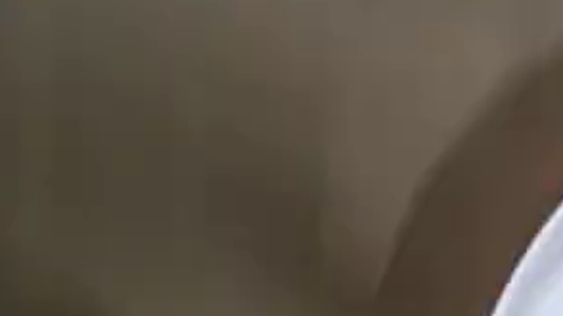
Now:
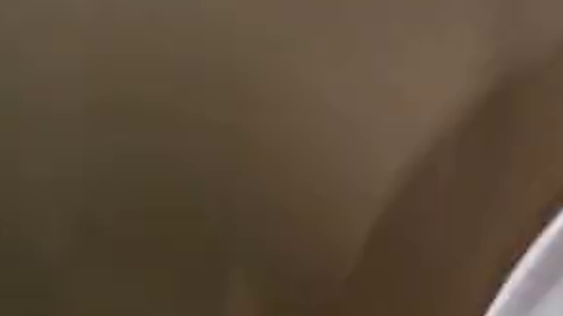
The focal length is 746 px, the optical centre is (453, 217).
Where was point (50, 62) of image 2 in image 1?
[124, 87]
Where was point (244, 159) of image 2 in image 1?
[286, 162]
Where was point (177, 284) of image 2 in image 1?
[232, 270]
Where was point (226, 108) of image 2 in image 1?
[271, 119]
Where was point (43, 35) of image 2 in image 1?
[117, 65]
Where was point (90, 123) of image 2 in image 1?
[158, 137]
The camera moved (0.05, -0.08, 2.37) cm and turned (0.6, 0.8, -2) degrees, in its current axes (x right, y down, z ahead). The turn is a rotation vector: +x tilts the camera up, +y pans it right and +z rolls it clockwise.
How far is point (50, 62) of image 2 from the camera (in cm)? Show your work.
Match in image 1: (124, 87)
Lens distortion: small
With the camera's turn undone = (124, 87) rotated by (-0.6, -0.8, 2) degrees = (117, 83)
Shift in x = 117 - 50 = 67 px
Pixels from centre = 117 - 453 = -336 px
Depth = (focal length * move right - pixels from centre * move ahead) / shift = (746 * 0.05 - (-336) * 2.37) / 67 = (37.3 - (-796.32)) / 67 = 833.62 / 67 = 12.4 cm
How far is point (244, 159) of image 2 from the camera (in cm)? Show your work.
Match in image 1: (286, 162)
Lens distortion: small
With the camera's turn undone = (286, 162) rotated by (-0.6, -0.8, 2) degrees = (277, 164)
Shift in x = 277 - 244 = 33 px
Pixels from centre = 277 - 453 = -176 px
Depth = (focal length * move right - pixels from centre * move ahead) / shift = (746 * 0.05 - (-176) * 2.37) / 33 = (37.3 - (-417.12)) / 33 = 454.42 / 33 = 13.8 cm
